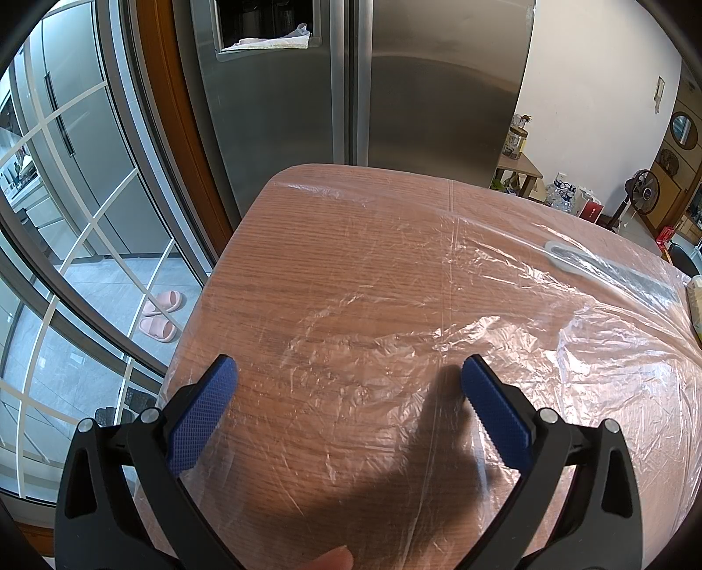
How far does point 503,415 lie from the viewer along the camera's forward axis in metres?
0.07

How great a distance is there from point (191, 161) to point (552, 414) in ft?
3.26

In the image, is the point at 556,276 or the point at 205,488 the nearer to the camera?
the point at 205,488

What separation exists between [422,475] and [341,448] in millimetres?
35

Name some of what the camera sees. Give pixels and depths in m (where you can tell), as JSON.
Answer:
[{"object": "clear plastic sheet", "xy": [461, 307]}, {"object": "wooden table", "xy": [316, 228], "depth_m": 0.161}, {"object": "steel fridge", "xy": [351, 88], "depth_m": 0.532}]

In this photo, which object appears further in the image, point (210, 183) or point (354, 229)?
point (210, 183)

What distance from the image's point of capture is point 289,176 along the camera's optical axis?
19.7cm

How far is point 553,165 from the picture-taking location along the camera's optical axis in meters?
1.30

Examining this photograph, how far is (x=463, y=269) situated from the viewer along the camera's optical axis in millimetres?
144

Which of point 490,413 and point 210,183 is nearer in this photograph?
point 490,413

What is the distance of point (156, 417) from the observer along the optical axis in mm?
61

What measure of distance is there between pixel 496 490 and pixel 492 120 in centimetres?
83.2

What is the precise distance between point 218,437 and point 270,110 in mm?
743

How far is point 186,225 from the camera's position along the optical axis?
86.8cm

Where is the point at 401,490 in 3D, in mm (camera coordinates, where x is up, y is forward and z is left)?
(-80, 83, -21)

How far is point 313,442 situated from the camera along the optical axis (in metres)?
0.10

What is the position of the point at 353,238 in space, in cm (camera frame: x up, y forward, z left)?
(2.8, 15.6, -0.3)

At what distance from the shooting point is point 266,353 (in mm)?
117
